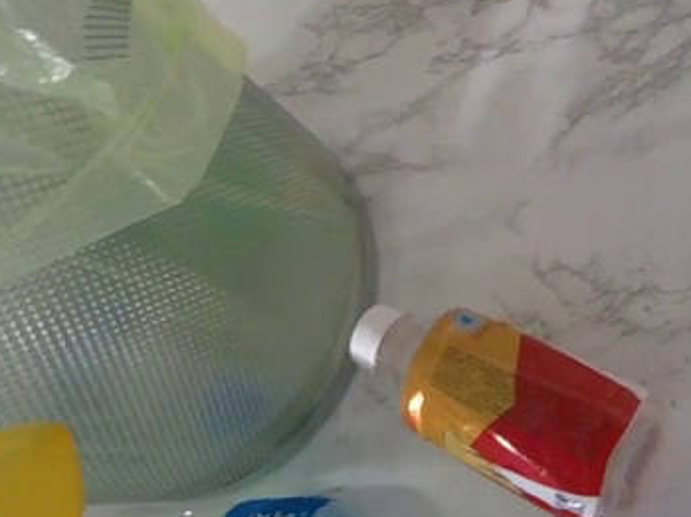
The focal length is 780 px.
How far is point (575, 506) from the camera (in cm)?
27.1
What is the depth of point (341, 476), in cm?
37.4
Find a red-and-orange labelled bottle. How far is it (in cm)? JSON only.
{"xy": [545, 424], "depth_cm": 28.3}
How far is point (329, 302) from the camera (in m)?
0.360
